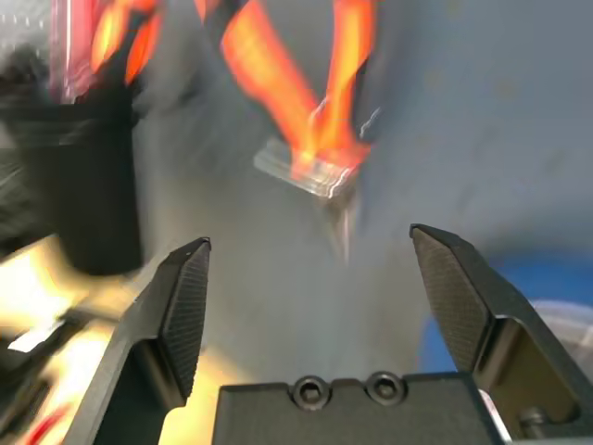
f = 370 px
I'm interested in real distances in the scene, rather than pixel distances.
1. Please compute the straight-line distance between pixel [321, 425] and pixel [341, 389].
Straight line: 0.3 inches.
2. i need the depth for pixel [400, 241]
Close to 8.9 inches.
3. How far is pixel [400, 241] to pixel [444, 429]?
About 6.8 inches, straight-line.
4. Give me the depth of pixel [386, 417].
Roughly 2.4 inches.
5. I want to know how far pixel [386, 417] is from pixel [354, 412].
Roughly 0.2 inches.
